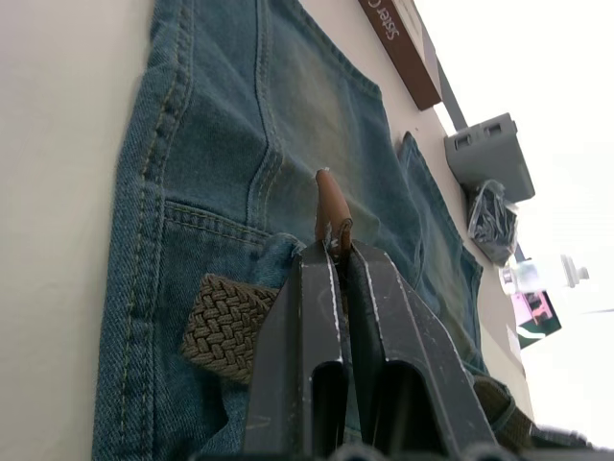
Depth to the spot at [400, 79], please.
~56 cm.
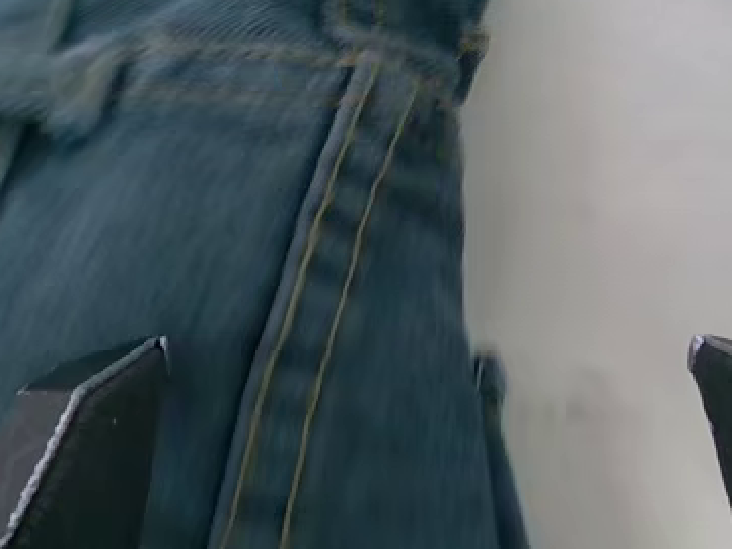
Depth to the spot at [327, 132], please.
~12 cm.
